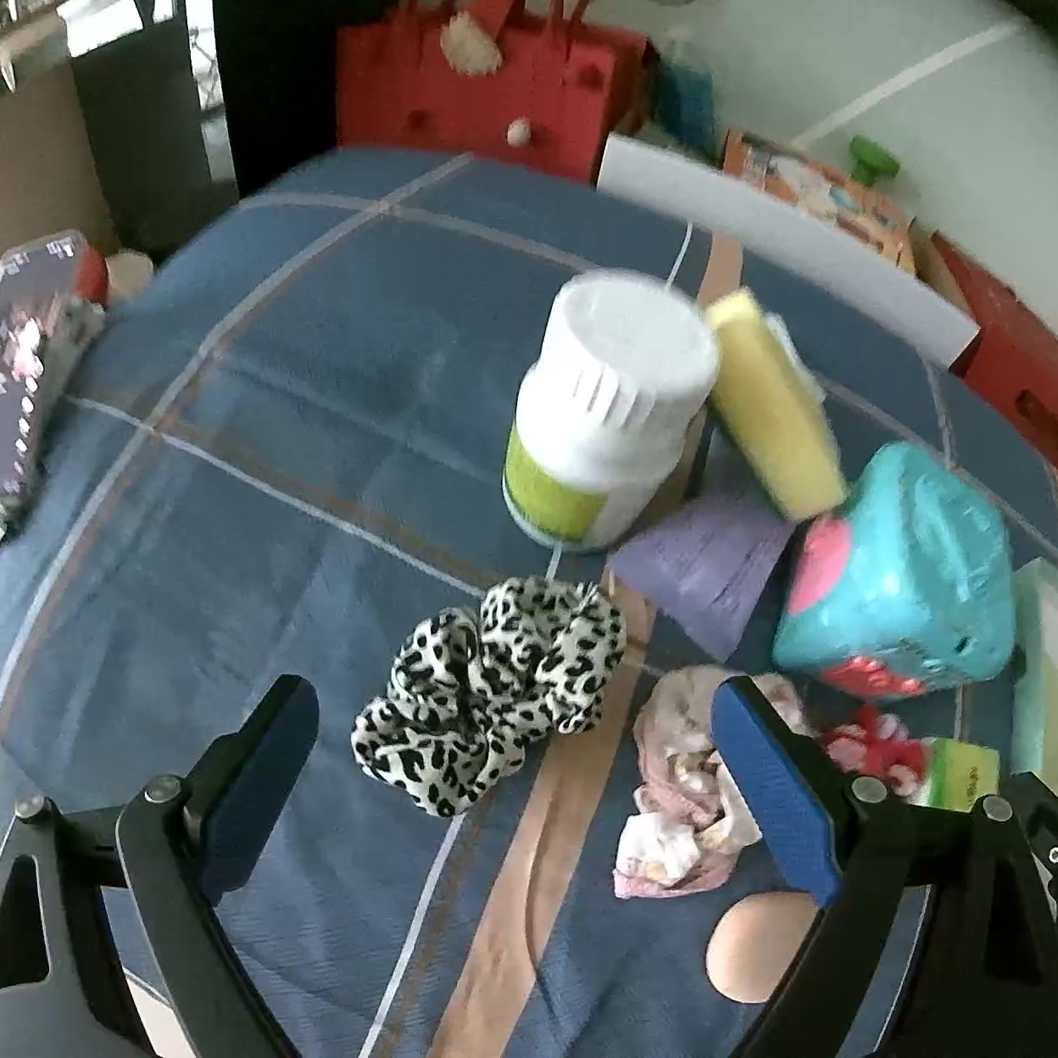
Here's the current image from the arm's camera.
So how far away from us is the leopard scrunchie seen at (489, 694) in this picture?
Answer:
15.5 centimeters
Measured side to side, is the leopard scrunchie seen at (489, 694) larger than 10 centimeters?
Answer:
No
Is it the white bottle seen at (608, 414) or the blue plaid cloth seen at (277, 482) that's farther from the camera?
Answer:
The blue plaid cloth
